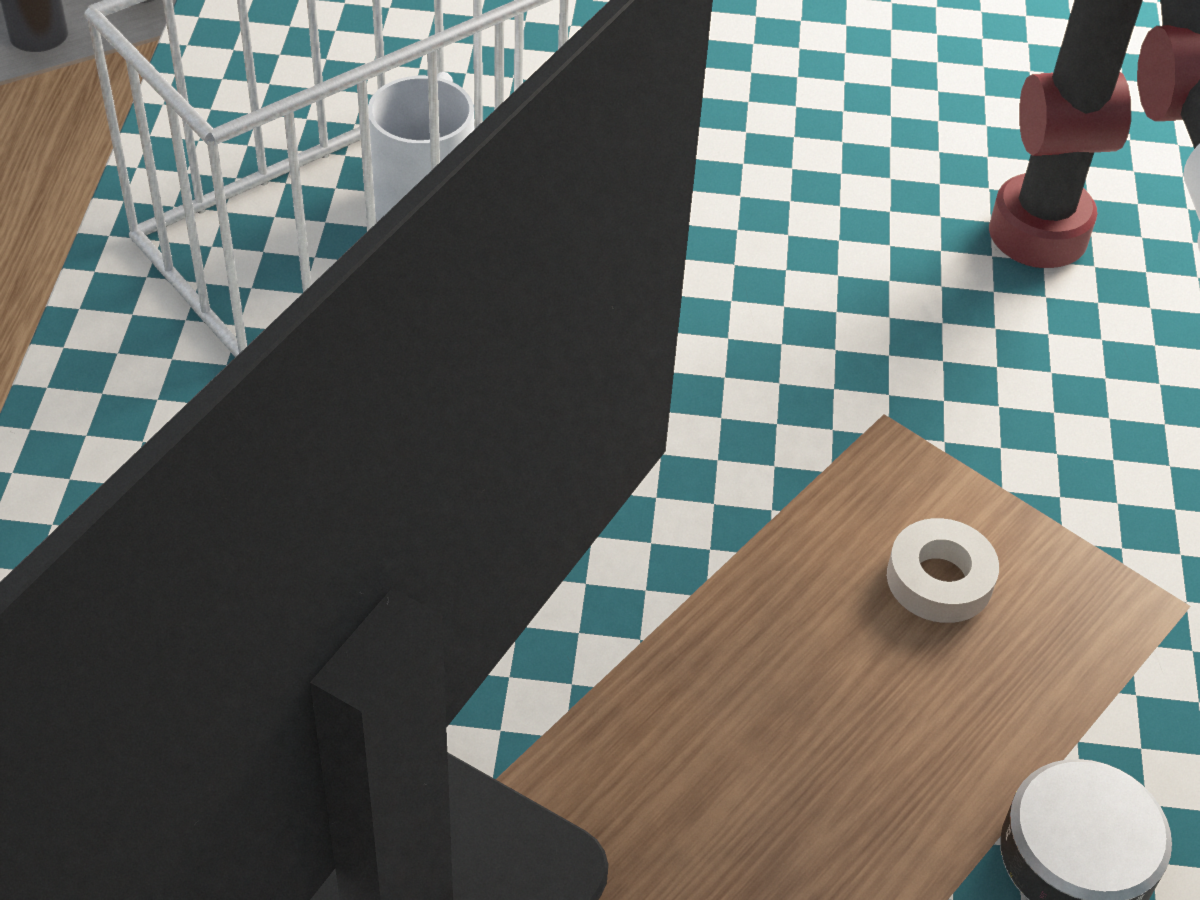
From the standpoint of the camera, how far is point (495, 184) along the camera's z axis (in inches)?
27.24

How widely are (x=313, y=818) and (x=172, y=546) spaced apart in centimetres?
24.4

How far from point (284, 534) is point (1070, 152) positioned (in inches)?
29.99

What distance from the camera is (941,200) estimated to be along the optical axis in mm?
1360

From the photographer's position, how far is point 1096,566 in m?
1.145

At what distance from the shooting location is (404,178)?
1.265 meters

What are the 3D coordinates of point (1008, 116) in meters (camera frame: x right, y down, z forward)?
(0.311, -0.254, 1.426)

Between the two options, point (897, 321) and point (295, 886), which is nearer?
point (295, 886)

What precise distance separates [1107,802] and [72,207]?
74.99 inches

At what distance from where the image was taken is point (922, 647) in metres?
1.100

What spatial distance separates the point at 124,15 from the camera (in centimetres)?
281.1

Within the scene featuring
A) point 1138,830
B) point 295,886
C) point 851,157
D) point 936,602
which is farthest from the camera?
point 851,157

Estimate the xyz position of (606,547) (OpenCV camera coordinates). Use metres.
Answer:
(0.004, 0.059, 1.139)

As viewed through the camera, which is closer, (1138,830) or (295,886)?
(295,886)

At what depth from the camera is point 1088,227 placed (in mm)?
1299

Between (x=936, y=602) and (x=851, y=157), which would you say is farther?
(x=851, y=157)

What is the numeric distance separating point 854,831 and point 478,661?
25.1 cm

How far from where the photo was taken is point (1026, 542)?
1.155m

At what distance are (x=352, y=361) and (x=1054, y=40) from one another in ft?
3.266

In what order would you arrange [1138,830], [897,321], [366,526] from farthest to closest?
[897,321]
[1138,830]
[366,526]

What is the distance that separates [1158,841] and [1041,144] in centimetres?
47.9

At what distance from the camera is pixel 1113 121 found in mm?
1229

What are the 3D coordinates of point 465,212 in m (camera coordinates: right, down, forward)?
(-0.049, -0.086, 0.680)
